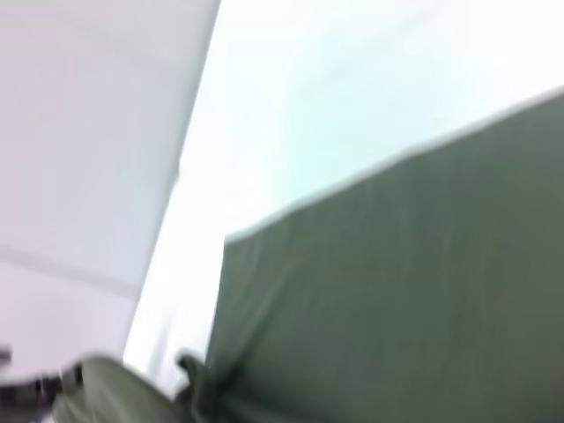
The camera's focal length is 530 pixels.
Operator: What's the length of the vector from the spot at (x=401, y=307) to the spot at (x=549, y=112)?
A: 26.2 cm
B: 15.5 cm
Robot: B
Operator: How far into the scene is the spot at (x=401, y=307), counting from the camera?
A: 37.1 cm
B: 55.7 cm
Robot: A
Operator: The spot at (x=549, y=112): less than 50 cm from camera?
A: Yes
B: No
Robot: A
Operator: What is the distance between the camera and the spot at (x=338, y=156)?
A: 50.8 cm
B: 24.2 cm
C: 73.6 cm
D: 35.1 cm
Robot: A
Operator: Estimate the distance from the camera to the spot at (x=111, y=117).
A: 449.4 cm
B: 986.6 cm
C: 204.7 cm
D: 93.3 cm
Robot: D
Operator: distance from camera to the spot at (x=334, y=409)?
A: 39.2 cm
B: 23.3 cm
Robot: A
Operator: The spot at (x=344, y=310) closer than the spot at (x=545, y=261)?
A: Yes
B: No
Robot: B
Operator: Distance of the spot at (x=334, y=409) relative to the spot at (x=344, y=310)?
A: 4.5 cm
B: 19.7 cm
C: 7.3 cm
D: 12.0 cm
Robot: C
